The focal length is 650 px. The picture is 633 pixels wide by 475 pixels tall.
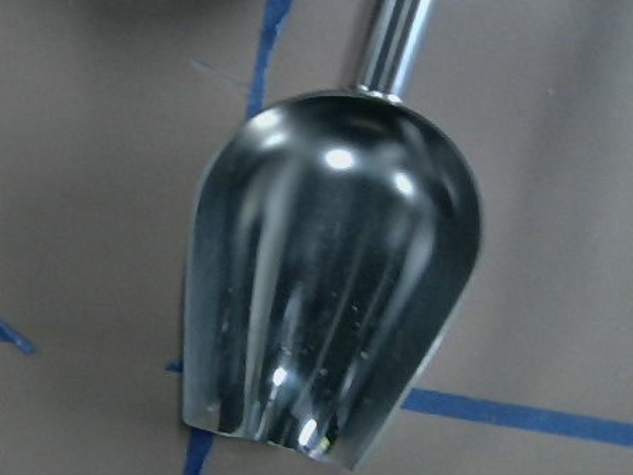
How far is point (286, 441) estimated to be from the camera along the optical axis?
248 mm

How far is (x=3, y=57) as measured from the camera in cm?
25.0

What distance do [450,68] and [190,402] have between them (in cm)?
15.9

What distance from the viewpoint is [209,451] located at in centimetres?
27.1

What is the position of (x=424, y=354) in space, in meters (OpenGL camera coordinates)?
(0.038, -0.041, -0.231)

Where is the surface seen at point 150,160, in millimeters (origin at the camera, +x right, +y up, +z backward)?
(-65, 30, -255)

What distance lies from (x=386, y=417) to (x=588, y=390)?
0.090 m

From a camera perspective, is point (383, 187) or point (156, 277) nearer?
point (383, 187)

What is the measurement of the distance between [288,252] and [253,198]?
0.075ft

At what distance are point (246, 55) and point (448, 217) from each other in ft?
0.325

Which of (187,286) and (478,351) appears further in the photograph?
(478,351)

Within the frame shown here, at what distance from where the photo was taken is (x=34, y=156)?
0.837ft

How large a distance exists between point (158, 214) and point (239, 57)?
0.069 metres

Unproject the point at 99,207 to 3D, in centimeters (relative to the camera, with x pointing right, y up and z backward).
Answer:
(-8.6, 1.2, -25.8)

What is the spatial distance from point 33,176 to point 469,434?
0.204 metres

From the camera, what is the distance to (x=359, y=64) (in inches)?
9.85

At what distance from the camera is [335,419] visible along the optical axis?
244 millimetres

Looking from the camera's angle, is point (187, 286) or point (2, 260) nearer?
point (187, 286)

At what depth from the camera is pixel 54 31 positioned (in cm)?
24.9

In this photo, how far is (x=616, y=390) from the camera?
26.8 cm

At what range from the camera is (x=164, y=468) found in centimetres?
27.2
